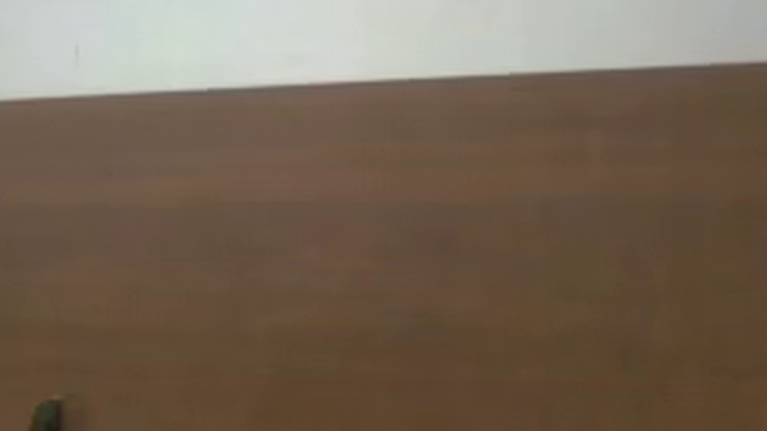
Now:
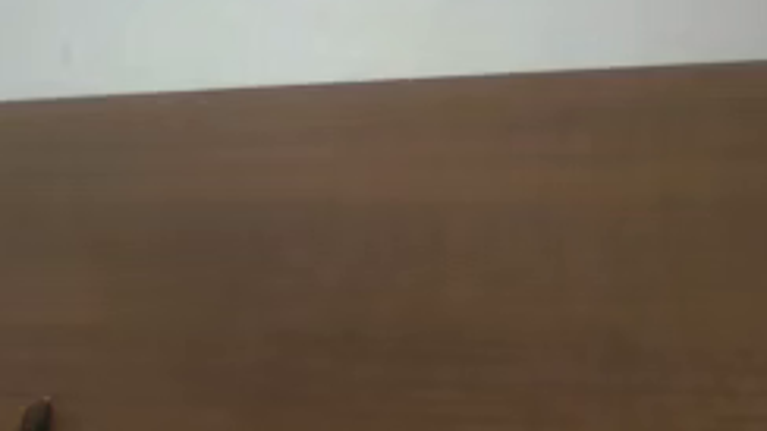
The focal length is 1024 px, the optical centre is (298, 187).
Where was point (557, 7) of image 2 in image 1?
[568, 8]
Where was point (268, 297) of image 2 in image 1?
[278, 296]
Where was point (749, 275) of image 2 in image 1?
[760, 277]
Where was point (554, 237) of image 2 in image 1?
[564, 238]
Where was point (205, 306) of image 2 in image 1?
[215, 305]
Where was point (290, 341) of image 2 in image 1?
[300, 340]
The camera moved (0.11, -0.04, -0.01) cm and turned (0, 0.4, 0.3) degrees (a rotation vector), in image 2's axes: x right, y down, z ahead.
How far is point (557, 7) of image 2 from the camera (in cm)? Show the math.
In image 1: (568, 8)
Lens distortion: small
Without the rotation = (568, 8) rotated by (0, -0.4, -0.3) degrees = (559, 7)
Disparity in x = 559 - 557 = 2 px, too small to triangulate
Estimated depth: about 60.5 cm
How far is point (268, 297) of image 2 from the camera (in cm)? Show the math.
In image 1: (278, 296)
Lens distortion: small
Without the rotation = (278, 296) rotated by (0, -0.4, -0.3) degrees = (271, 296)
Disparity in x = 271 - 268 = 3 px, too small to triangulate
Estimated depth: about 45.3 cm
